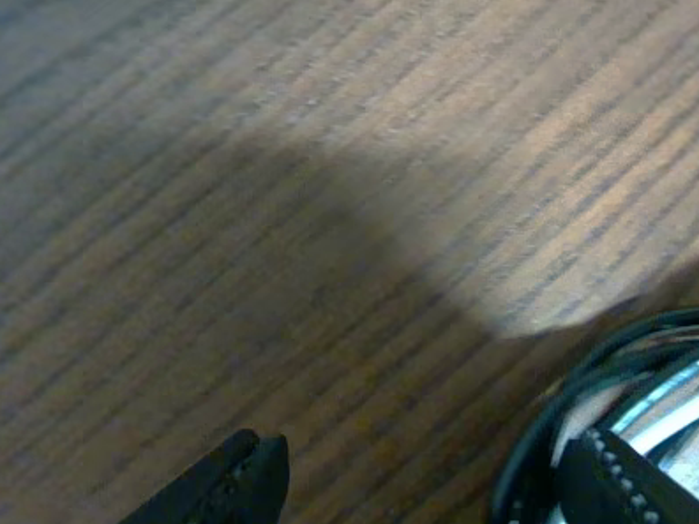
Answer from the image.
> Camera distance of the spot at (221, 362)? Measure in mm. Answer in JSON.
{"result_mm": 108}
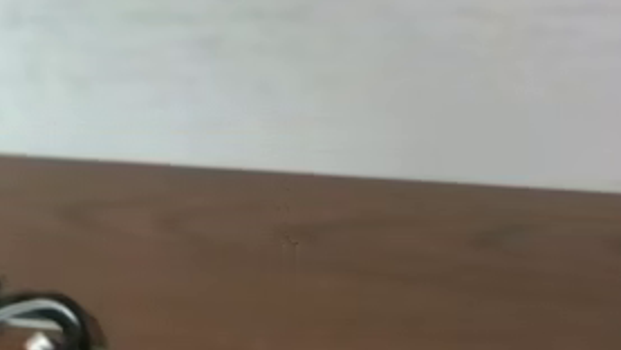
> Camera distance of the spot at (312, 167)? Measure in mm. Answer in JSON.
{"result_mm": 656}
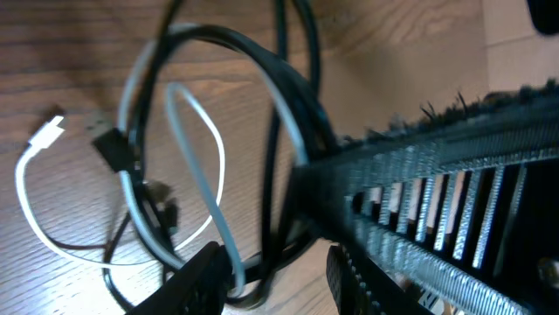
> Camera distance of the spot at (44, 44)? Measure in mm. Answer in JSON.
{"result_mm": 183}
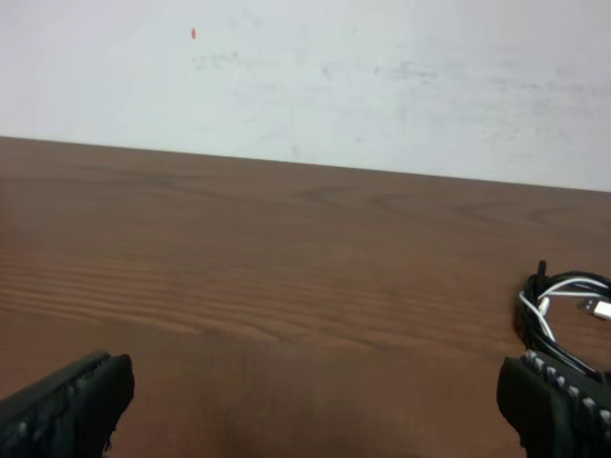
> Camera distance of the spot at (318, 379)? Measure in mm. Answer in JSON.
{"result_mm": 293}
